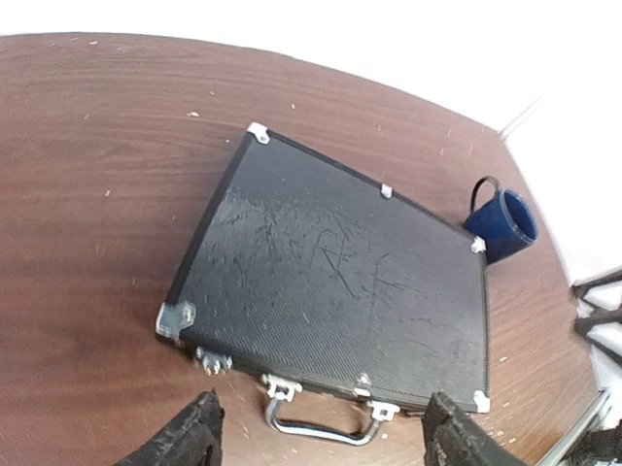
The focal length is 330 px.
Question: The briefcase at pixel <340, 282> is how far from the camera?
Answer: around 25.3 centimetres

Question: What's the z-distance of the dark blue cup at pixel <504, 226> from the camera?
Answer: around 39.0 centimetres

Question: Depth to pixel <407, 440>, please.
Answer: around 27.8 centimetres

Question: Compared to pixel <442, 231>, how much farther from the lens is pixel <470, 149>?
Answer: around 26.7 centimetres

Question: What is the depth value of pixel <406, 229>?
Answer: around 31.2 centimetres

